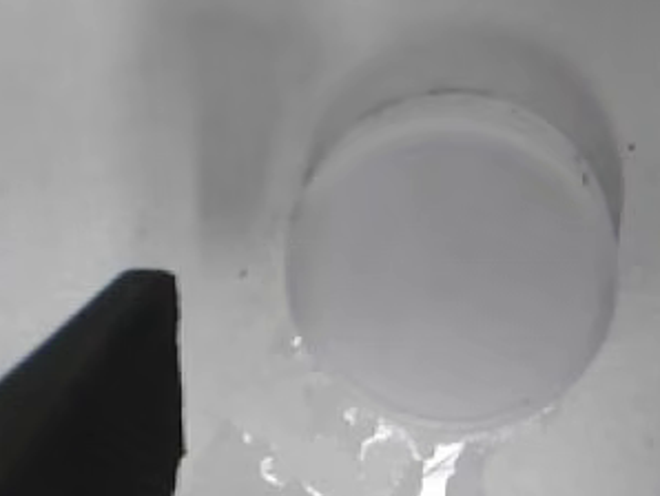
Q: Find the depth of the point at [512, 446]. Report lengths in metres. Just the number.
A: 0.147
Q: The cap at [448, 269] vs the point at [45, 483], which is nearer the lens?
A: point at [45, 483]
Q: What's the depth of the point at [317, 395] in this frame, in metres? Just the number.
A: 0.149
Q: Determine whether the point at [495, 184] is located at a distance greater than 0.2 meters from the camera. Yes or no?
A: No
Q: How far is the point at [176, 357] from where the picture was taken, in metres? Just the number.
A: 0.124
